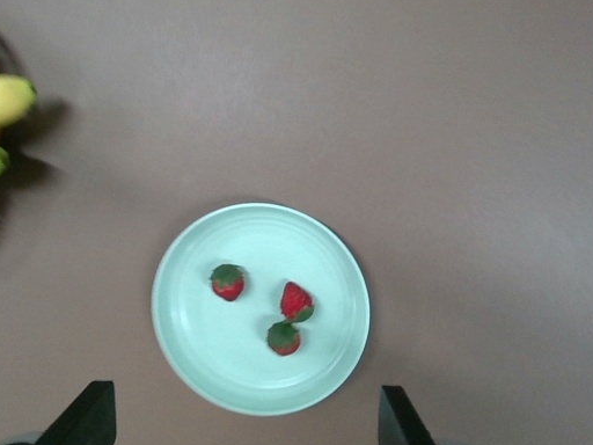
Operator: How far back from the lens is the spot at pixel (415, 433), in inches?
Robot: Looks like 4.6 inches.
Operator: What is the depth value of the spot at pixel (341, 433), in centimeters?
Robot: 43.8 centimeters or so.
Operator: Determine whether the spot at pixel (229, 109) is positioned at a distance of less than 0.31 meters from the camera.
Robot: no
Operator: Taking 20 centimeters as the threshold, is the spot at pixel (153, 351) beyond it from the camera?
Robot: yes
